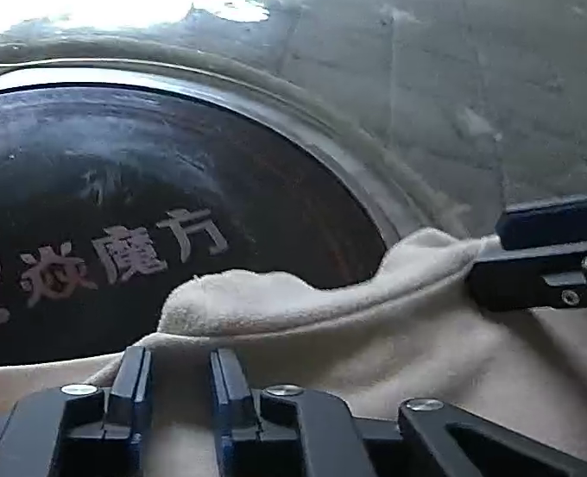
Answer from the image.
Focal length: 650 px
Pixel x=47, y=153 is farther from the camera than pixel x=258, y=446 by 5.3 in.
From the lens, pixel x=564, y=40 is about 16.8 in away.
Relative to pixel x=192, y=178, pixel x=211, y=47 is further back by 2.9 in.
